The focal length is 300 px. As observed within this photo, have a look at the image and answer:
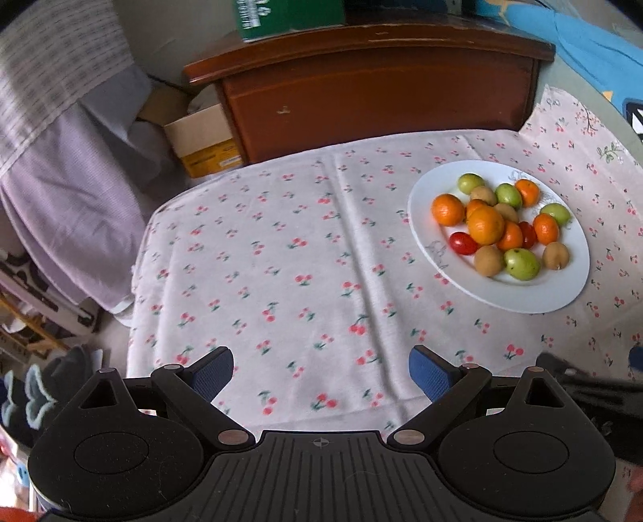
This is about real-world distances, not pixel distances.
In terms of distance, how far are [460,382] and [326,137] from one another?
0.36 m

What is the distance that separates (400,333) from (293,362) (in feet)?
0.28

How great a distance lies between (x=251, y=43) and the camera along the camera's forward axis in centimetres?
25.0

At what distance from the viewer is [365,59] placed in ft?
0.92

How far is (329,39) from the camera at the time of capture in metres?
0.25

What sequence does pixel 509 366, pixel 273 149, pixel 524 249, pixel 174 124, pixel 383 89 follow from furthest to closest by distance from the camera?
pixel 174 124 > pixel 273 149 > pixel 383 89 > pixel 524 249 > pixel 509 366

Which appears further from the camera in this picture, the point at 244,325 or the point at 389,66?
the point at 389,66

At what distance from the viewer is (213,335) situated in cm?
24.9

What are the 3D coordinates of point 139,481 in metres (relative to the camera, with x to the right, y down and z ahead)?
(-0.036, 0.040, 0.040)

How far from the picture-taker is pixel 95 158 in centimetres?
35.1

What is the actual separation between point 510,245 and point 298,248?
0.20m

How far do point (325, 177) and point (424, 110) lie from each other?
0.568 ft

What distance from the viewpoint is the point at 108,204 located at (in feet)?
1.37

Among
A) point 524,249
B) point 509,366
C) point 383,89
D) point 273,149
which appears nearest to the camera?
point 509,366

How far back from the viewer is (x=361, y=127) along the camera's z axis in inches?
14.27

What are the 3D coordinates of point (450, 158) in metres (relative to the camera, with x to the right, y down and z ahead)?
(0.165, -0.155, 0.341)

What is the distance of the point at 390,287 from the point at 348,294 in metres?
0.04

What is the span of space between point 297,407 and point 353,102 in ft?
1.13

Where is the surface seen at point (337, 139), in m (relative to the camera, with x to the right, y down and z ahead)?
(0.020, -0.187, 0.375)

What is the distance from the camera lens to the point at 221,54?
0.24 meters

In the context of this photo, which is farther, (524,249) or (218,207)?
(218,207)

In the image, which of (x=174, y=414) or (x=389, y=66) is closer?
(x=174, y=414)

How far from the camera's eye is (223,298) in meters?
0.27
